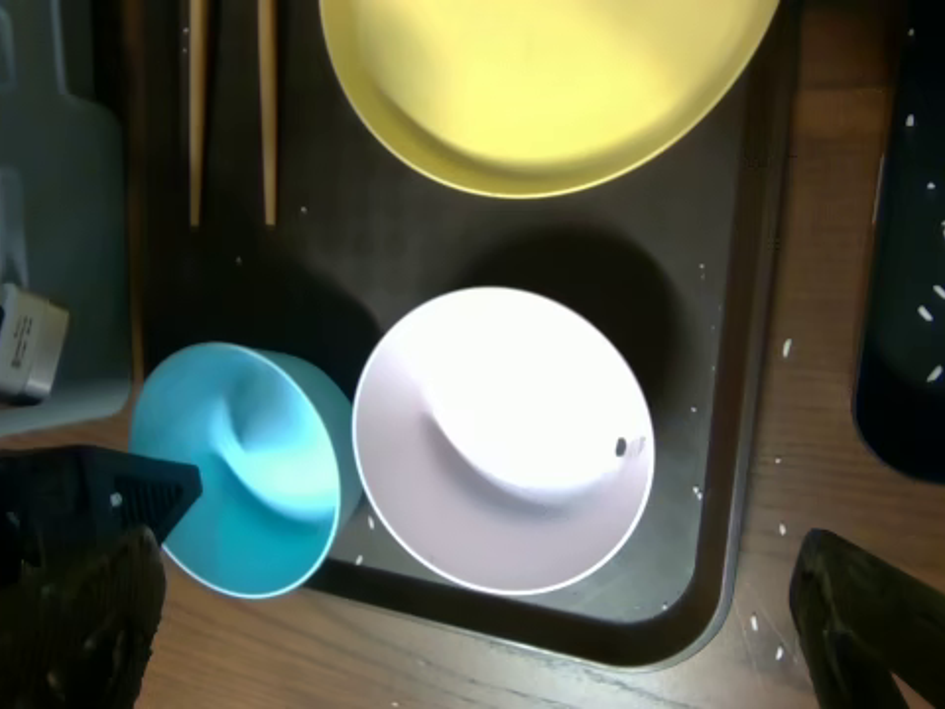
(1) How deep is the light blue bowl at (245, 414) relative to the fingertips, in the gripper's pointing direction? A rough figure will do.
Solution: roughly 9 in
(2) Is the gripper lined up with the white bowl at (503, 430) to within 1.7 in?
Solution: no
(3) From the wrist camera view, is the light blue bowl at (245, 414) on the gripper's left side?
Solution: yes
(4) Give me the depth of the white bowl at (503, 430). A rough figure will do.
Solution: roughly 11 in
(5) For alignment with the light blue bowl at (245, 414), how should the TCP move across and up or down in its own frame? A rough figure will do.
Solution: left by 5 in and down by 4 in
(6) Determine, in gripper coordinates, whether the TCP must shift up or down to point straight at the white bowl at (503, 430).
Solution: down
